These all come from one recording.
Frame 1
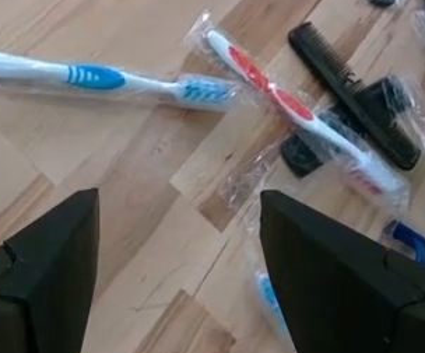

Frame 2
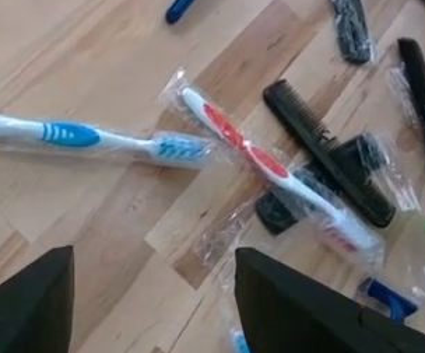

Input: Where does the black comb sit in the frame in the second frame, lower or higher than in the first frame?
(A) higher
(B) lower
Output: (B)
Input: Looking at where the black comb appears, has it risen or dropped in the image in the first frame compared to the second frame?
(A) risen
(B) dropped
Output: (A)
